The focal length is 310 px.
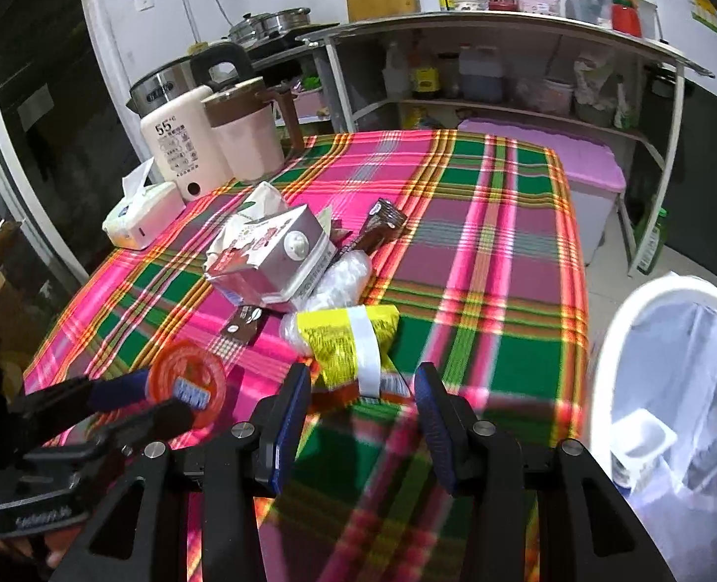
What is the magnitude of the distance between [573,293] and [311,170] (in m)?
0.32

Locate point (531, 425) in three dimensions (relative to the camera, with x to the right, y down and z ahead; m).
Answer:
(0.081, 0.063, 0.116)

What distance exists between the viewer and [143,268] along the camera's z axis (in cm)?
29.9

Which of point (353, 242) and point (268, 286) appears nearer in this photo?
point (268, 286)

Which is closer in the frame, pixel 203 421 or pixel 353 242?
pixel 203 421

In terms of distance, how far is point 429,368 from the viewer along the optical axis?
0.372 ft

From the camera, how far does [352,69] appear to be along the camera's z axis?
0.84m

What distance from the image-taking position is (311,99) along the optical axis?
868 millimetres

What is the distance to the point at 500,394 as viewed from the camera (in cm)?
13.2

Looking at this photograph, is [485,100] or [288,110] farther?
[485,100]

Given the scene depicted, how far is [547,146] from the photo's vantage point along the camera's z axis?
702mm

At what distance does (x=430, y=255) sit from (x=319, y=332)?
4.07 inches

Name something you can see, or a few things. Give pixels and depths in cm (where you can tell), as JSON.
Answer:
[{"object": "brown snack wrapper", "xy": [382, 221], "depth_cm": 21.6}, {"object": "white-rimmed bin", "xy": [605, 359], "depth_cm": 11.7}, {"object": "yogurt cup", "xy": [640, 438]}, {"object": "yellow wrapper", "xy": [343, 339], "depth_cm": 13.6}]

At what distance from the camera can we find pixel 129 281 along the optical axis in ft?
0.95

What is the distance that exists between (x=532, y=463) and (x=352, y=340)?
91 mm

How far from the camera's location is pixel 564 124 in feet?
2.44

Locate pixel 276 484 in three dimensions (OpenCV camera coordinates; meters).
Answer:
(-0.021, 0.049, 0.064)

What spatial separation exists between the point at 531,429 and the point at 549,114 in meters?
1.06
